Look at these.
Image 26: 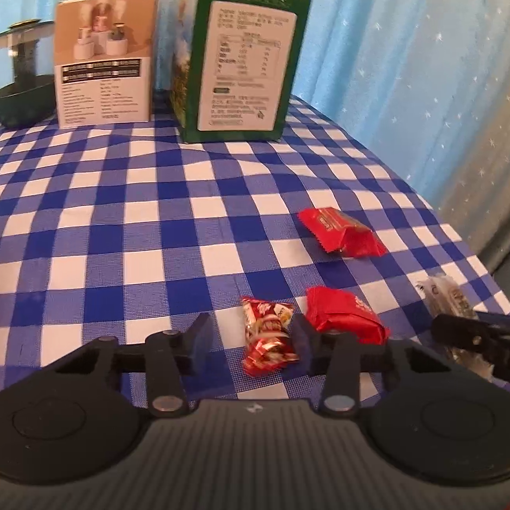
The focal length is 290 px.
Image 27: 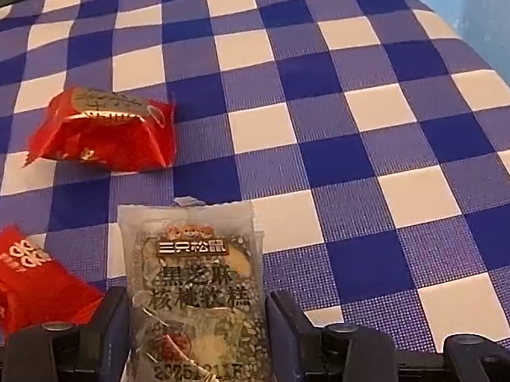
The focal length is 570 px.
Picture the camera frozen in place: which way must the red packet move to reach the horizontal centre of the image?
right
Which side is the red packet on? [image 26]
right
